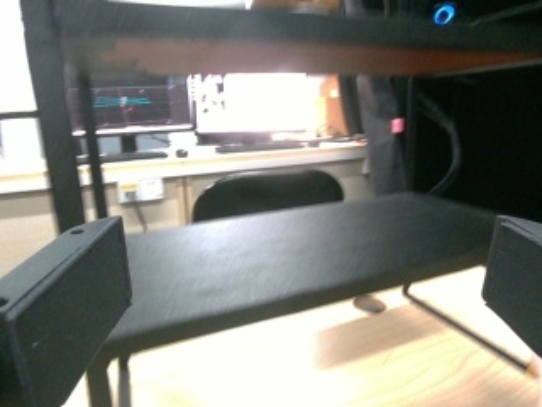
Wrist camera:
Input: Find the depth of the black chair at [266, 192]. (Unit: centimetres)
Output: 103.1cm
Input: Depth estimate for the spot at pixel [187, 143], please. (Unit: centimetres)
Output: 188.2cm
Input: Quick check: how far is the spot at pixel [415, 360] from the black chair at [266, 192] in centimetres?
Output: 66.6cm
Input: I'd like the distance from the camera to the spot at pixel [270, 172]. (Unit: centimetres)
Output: 102.3cm
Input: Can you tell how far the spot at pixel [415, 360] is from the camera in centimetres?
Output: 42.7cm
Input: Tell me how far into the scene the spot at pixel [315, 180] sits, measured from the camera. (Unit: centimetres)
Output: 107.2cm
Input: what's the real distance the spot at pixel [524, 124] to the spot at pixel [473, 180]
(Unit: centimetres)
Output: 29.2cm
